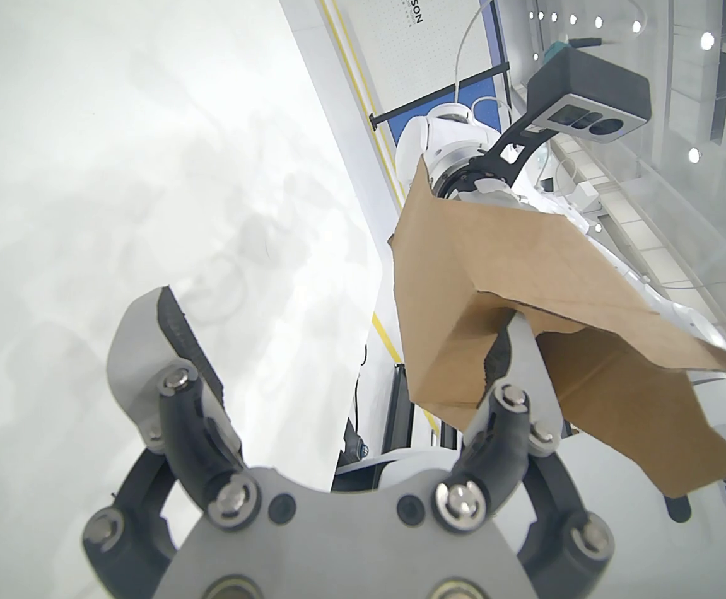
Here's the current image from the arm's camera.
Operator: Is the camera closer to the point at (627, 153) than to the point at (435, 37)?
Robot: no
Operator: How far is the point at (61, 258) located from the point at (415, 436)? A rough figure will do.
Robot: ~2.65 metres
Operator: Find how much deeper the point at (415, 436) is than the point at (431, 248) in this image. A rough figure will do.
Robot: ~2.33 metres
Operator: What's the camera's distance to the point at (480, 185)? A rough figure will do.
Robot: ~0.24 metres
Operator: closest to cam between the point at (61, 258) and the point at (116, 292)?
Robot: the point at (61, 258)
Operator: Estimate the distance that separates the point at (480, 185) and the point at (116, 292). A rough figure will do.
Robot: ~0.28 metres
